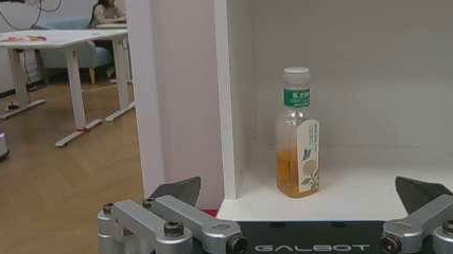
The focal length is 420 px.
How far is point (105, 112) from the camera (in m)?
3.79
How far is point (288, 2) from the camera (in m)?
0.82
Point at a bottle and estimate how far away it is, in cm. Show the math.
Location: (298, 135)
Endpoints: (297, 68), (297, 197)
Span in the image = 197 - 68 = 129 px
True span ≈ 20.4 cm
Depth = focal length * true span / span in the image = 420 * 20.4 / 129 = 66.4 cm
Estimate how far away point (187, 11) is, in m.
0.84
